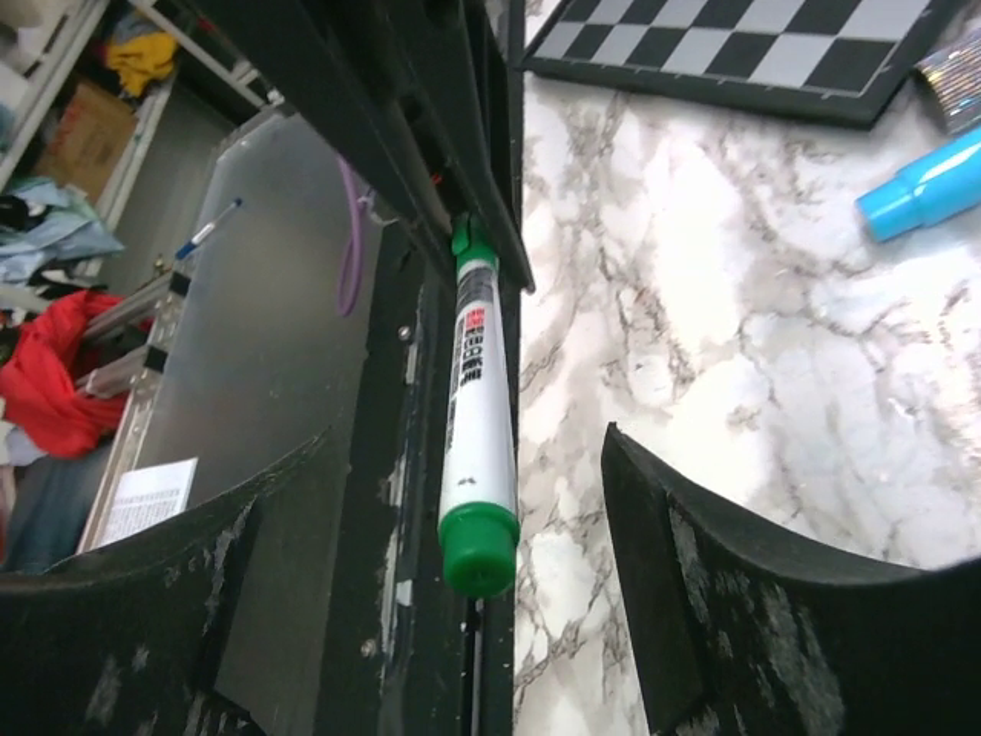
The gripper backs away from the glittery grey cylinder seen at (952, 69) by moving to the left.
the marker seen at (479, 502) is the destination; in depth from the camera, the glittery grey cylinder seen at (952, 69) goes closer
For the marker seen at (479, 502) to get to the glittery grey cylinder seen at (952, 69), it must be dragged across the image to the right.
Relative to the green cap seen at (479, 532), the glittery grey cylinder seen at (952, 69) in camera depth is farther.
With the glittery grey cylinder seen at (952, 69) as the reference, the green cap seen at (479, 532) lies to the left in the picture.
Sliding the green cap seen at (479, 532) over to the glittery grey cylinder seen at (952, 69) would move it in the image in this vertical direction: up.
Toward the glittery grey cylinder seen at (952, 69), the marker seen at (479, 502) must move in the image in this vertical direction: up.
